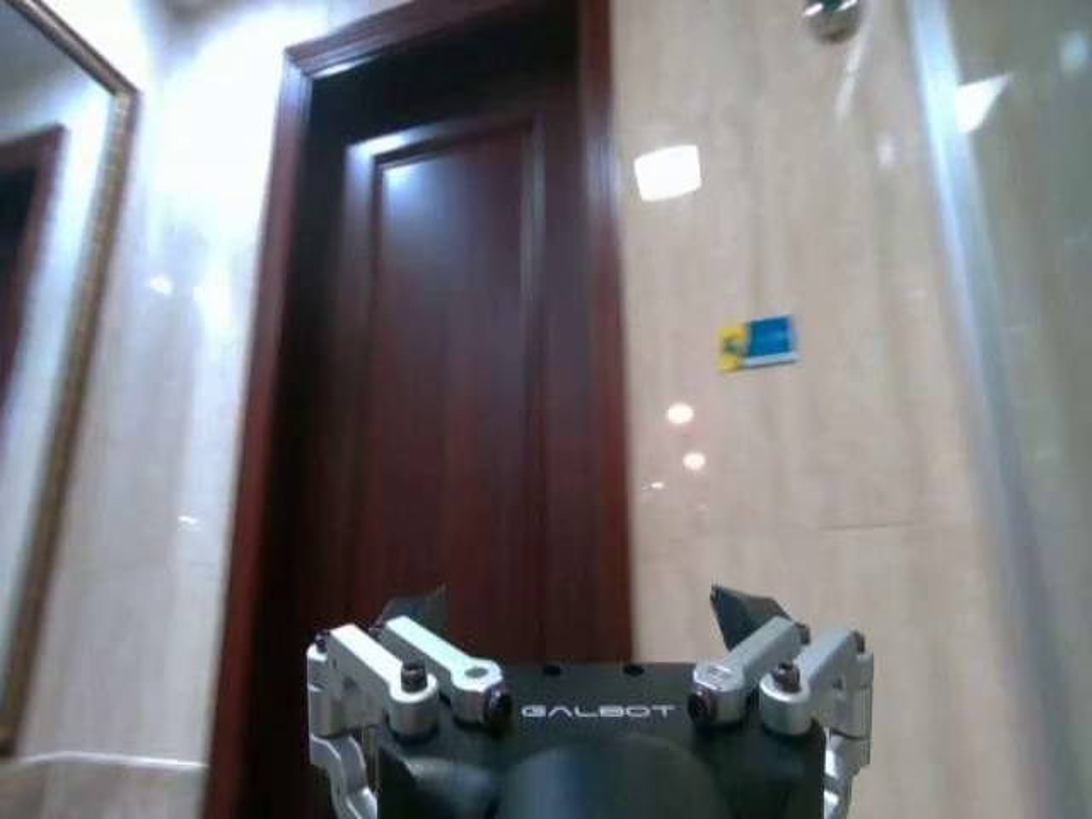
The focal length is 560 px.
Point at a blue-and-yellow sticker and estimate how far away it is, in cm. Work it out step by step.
Position in the image: (763, 342)
Endpoints: (718, 349), (794, 337)
Size in the image = sqrt((794 - 718)^2 + (349 - 337)^2) = 77 px
Actual size ≈ 12.2 cm
Depth = focal length * actual size / size in the image = 560 * 12.2 / 77 = 88.7 cm
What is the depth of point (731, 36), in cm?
105.5
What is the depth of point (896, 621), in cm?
79.0
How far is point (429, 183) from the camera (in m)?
1.313
